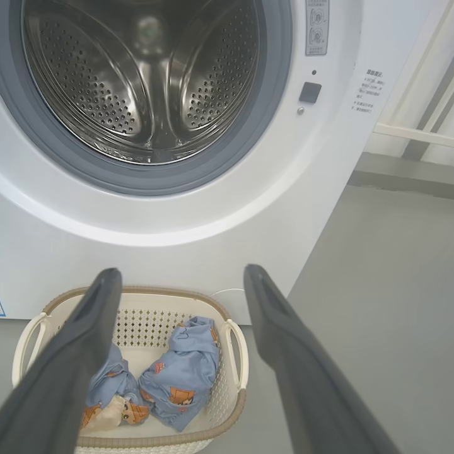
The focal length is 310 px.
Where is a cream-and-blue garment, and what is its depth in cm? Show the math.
Location: (178, 377)
Opposite edges: (154, 416), (215, 332)
Size in pixels = √((215 - 154)² + (416 - 332)²) = 104 px
Real size ≈ 15.0 cm
Distance = focal length × real size / size in pixels = 310 × 15.0 / 104 = 44.7 cm
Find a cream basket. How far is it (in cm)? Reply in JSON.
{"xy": [156, 308], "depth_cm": 51.9}
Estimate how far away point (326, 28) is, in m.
0.32
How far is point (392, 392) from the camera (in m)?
0.56
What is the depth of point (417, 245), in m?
0.96
